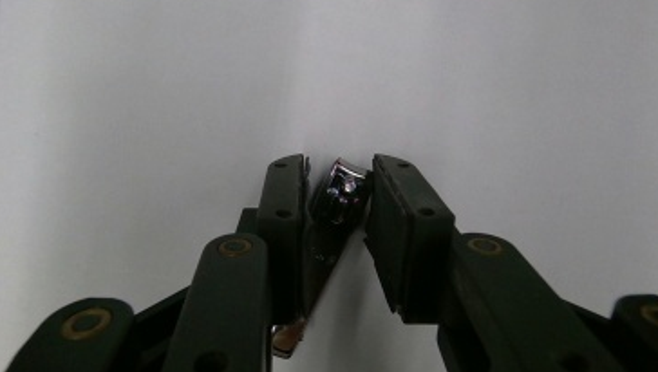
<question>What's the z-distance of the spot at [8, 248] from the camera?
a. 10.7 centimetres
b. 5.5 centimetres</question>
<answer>a. 10.7 centimetres</answer>
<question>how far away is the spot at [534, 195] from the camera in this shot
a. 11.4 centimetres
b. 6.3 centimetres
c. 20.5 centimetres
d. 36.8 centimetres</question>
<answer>a. 11.4 centimetres</answer>
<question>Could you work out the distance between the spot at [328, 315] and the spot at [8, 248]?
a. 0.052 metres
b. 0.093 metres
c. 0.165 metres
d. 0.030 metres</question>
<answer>b. 0.093 metres</answer>
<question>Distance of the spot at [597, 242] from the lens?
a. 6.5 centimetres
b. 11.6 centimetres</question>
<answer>b. 11.6 centimetres</answer>
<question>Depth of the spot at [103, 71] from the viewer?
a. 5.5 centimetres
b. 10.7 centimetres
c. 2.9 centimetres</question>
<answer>b. 10.7 centimetres</answer>
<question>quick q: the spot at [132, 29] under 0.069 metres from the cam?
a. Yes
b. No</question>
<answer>b. No</answer>
